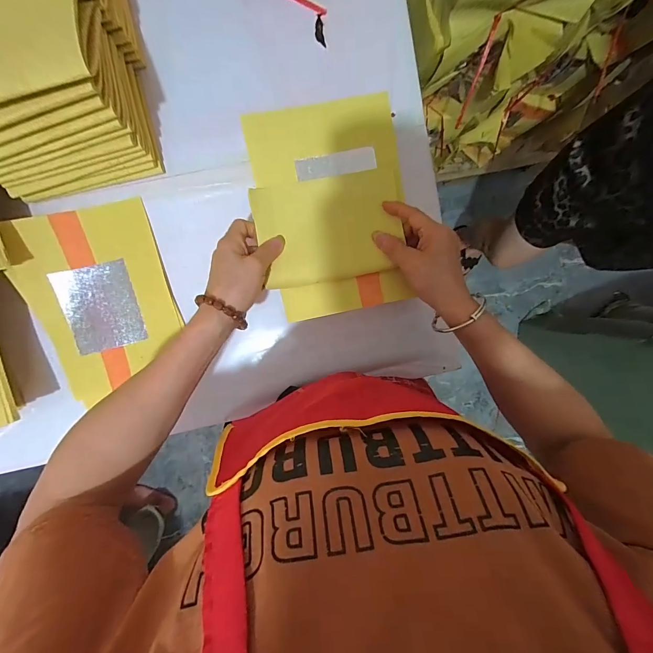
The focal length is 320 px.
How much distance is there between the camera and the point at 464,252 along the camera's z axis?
130.9 centimetres

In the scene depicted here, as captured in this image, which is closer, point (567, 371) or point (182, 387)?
point (182, 387)

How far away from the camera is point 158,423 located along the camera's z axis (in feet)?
0.943

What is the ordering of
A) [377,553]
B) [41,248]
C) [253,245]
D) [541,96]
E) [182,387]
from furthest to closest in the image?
1. [541,96]
2. [41,248]
3. [253,245]
4. [182,387]
5. [377,553]

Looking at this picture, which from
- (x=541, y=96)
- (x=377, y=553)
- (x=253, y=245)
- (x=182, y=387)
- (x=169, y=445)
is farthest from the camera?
(x=541, y=96)

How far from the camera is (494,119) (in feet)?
2.798

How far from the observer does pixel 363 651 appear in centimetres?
12.9

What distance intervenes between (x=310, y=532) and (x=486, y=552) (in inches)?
3.26

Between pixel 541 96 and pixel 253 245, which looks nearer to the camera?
pixel 253 245

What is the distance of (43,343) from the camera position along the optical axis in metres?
0.418

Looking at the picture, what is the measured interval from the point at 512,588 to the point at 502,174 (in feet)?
4.799

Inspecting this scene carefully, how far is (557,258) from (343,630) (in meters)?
1.610

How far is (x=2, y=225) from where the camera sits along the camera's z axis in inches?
14.44

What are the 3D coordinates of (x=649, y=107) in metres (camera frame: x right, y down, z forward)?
(0.500, -0.340, 0.501)

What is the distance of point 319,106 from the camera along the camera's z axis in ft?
1.159

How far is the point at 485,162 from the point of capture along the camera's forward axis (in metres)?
1.158

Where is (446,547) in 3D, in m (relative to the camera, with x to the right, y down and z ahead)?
(0.057, 0.106, 0.155)

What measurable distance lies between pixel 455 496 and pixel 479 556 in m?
0.026

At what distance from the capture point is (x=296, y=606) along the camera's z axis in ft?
0.455

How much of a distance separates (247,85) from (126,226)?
23.8 centimetres

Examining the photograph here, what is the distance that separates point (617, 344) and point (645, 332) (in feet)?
0.713

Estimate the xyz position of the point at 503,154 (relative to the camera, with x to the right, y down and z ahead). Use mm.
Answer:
(646, -627, 1178)

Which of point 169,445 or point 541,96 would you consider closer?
point 169,445
